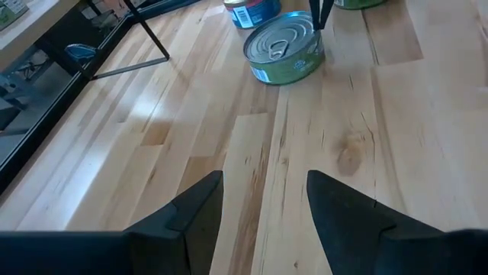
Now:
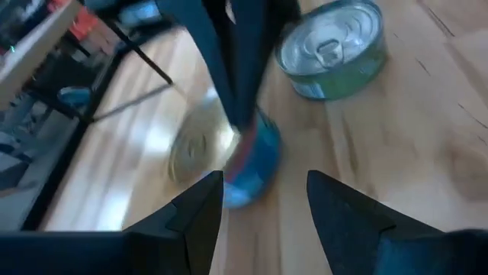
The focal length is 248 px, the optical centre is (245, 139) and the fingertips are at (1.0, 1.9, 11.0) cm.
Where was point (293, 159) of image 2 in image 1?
[241, 129]
